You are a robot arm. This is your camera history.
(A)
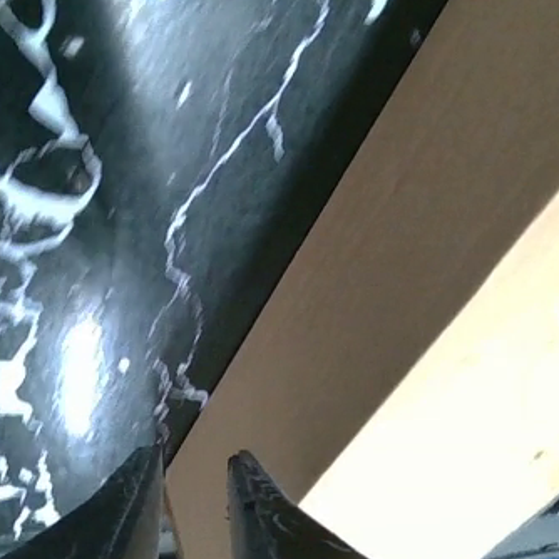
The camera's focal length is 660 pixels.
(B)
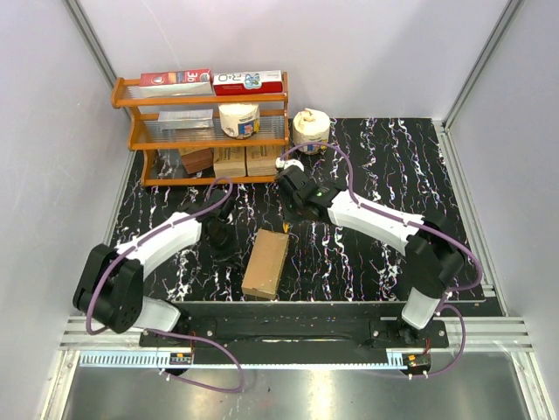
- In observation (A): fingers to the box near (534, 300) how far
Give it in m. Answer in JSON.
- {"result_m": 0.077}
